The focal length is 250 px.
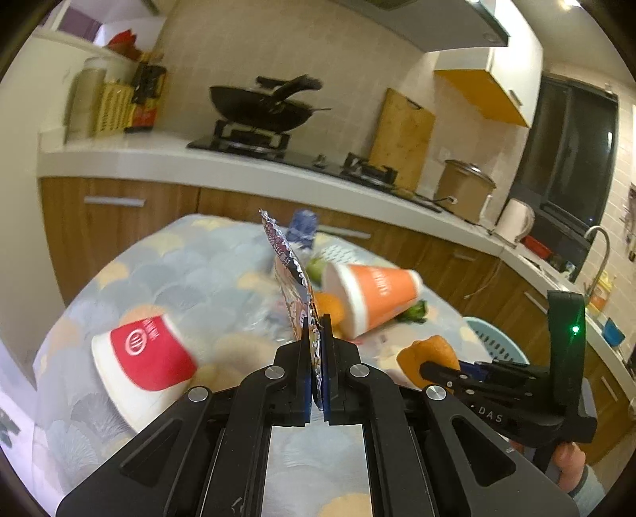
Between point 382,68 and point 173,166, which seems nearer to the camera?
point 173,166

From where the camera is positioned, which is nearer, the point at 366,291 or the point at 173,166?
the point at 366,291

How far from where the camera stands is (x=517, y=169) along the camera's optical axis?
1.12 meters

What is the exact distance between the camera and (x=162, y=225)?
39.1 centimetres

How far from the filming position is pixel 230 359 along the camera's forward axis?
194mm

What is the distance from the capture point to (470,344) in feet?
1.10

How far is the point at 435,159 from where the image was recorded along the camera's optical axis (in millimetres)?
1143

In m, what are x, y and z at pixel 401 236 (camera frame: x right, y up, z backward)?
(0.211, 0.070, -0.593)

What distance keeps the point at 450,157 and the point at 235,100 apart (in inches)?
47.29

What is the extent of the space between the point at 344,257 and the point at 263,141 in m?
0.44

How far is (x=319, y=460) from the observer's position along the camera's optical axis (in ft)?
0.46

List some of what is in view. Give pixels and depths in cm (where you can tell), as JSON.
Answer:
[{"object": "white counter", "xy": [159, 159], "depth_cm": 31.9}, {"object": "gas hob", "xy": [247, 139], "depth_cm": 59.0}, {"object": "sink tap", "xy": [607, 250]}, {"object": "black wok", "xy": [264, 105], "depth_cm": 48.0}, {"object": "wooden chopping board", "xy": [402, 137], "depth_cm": 98.8}]

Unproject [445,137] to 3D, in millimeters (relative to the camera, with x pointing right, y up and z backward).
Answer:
(698, 695, -1085)

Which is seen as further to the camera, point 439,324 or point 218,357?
point 439,324

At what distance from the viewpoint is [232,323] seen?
0.23 metres

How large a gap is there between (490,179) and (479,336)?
0.71 m

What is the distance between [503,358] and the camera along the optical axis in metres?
0.48

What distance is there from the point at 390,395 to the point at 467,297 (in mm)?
1046
